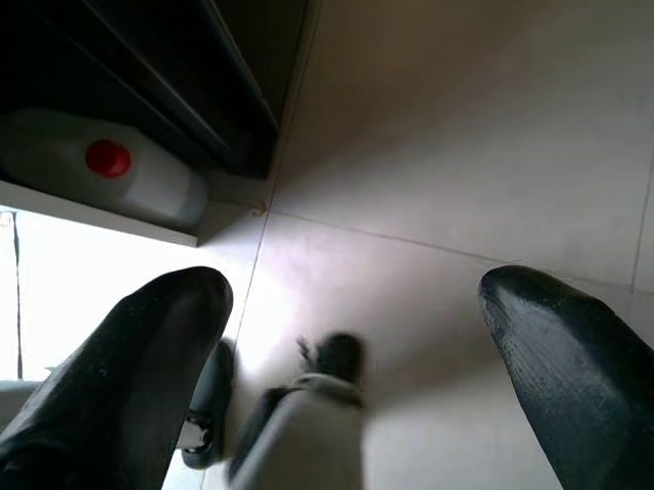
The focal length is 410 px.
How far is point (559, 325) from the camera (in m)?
0.072
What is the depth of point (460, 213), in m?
0.686
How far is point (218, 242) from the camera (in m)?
0.706
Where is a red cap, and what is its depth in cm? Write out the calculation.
Pixel: (107, 168)
Endpoints: (108, 140), (108, 178)
Apparent size = 178 - 140 = 38 px
Actual size ≈ 4.4 cm
Distance = focal length × actual size / apparent size = 410 × 4.4 / 38 = 47.5 cm
